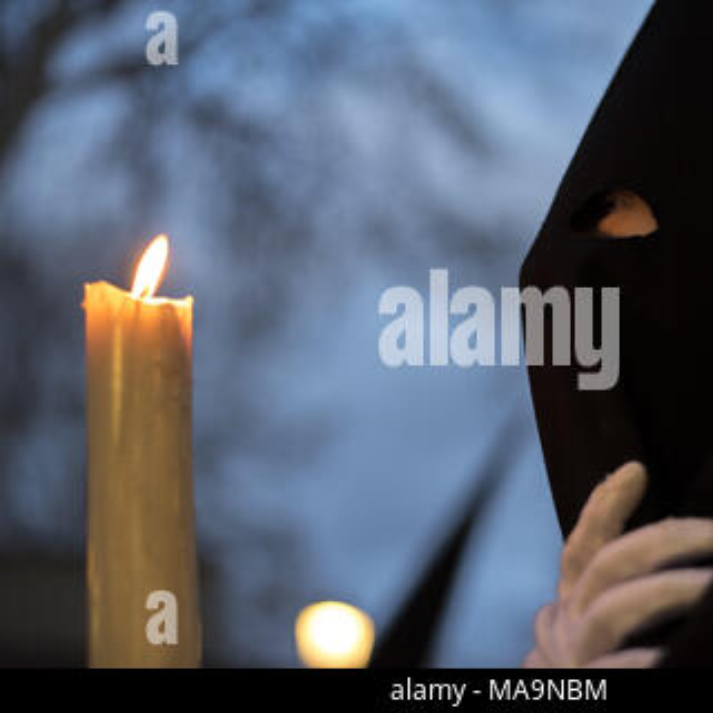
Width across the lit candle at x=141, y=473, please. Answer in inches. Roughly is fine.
That'd be about 2 in.
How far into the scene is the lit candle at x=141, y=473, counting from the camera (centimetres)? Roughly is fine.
Looks like 101 cm.
